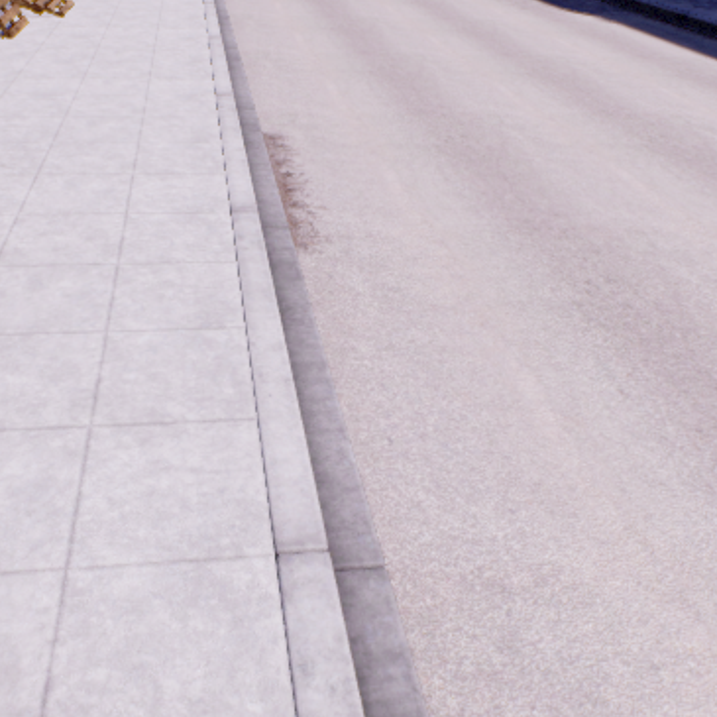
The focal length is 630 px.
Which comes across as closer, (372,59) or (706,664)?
(706,664)

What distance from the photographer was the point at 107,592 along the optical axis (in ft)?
11.1

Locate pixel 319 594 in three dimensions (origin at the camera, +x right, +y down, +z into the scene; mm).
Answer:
(-243, 1367, 3557)

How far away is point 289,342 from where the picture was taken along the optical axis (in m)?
5.91

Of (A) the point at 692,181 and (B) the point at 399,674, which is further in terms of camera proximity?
(A) the point at 692,181

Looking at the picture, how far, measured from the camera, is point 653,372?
6.34 m

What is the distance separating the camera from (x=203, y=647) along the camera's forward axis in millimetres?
3210

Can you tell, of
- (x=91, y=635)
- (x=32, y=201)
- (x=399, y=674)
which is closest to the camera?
(x=91, y=635)

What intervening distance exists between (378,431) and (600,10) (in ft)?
80.7

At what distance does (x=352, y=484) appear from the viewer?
4.57 metres

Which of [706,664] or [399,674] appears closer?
[399,674]

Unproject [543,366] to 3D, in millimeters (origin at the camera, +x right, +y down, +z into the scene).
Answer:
(1675, 95, 6211)

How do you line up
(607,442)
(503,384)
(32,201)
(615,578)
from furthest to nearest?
(32,201) → (503,384) → (607,442) → (615,578)

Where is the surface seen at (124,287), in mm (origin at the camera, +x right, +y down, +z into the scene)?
(-2332, -694, 5996)

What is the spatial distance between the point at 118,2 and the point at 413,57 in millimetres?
9200

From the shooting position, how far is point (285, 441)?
453 centimetres

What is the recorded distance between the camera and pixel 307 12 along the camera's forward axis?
20633 millimetres

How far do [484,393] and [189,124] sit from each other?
23.3 feet

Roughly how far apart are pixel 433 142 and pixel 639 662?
920 centimetres

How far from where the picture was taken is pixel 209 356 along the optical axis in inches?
208

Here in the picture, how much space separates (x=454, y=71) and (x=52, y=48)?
30.0ft

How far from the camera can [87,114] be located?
10092 millimetres

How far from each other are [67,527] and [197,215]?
4.70 m
